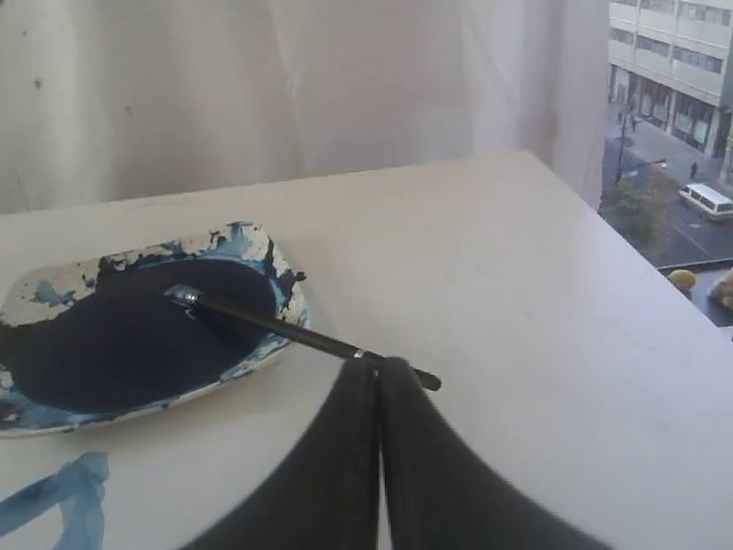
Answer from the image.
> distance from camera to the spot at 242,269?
Roughly 53.1 centimetres.
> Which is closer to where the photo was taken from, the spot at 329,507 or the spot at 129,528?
The spot at 329,507.
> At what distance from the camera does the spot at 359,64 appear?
Roughly 75.8 centimetres.
